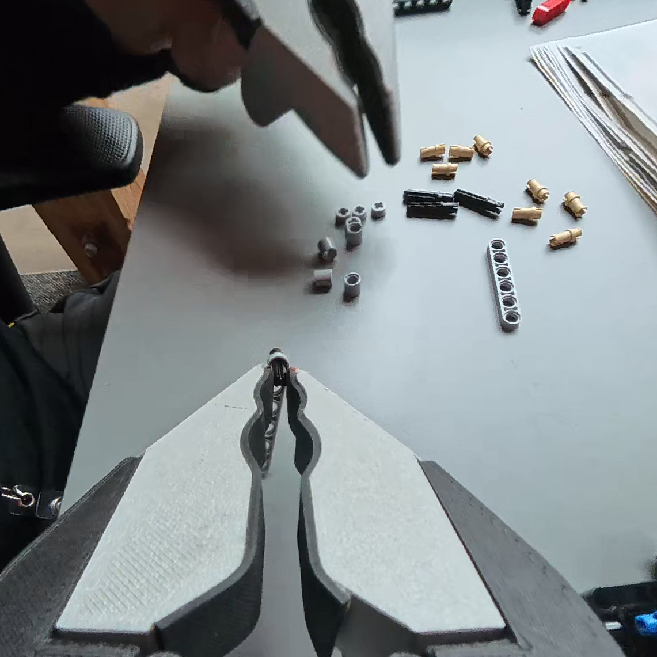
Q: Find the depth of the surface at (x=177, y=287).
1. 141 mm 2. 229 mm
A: 2
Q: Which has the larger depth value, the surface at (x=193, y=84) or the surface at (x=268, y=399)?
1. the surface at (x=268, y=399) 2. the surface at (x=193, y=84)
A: 2
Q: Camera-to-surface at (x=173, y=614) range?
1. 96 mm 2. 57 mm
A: 2
